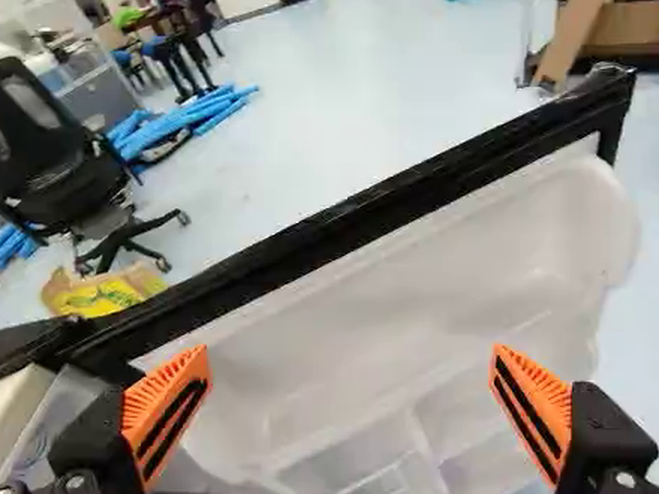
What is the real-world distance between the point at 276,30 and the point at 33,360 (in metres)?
6.27

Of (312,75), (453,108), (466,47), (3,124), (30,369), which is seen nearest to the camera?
(30,369)

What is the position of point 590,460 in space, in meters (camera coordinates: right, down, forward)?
(0.082, 0.066, 0.101)

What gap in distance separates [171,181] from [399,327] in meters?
2.67

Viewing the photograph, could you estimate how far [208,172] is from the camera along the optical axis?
2540 millimetres

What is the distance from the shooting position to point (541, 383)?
13.4cm

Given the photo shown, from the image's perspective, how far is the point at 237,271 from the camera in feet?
0.82

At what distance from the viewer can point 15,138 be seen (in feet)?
4.72

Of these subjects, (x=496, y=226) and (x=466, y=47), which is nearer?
(x=496, y=226)

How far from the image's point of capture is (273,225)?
180.9 centimetres

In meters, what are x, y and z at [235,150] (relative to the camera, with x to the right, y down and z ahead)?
(-0.666, -0.687, 2.674)

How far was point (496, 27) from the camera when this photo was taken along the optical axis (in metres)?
2.73

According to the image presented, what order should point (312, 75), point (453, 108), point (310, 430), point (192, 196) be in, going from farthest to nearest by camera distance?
1. point (312, 75)
2. point (192, 196)
3. point (453, 108)
4. point (310, 430)

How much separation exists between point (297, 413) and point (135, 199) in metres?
2.73

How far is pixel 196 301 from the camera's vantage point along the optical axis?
0.25m

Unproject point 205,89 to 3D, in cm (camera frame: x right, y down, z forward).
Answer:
(-128.4, -164.4, 395.3)

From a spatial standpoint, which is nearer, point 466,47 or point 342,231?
point 342,231

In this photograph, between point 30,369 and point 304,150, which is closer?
point 30,369

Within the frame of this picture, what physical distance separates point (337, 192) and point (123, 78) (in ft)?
9.17

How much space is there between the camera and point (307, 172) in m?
2.07

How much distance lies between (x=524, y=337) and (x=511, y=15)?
10.964ft

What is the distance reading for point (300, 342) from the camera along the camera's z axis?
11.71 inches

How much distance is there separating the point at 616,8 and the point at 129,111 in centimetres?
368.1
